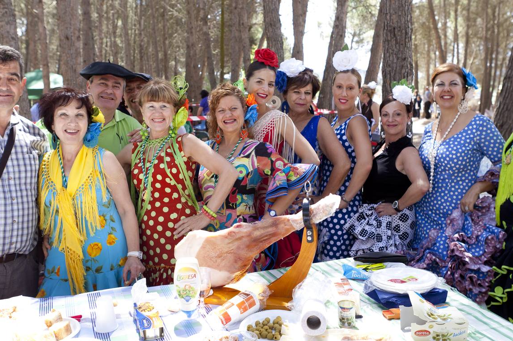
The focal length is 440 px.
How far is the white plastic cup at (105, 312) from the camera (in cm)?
193.1
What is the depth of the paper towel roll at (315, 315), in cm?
177.9
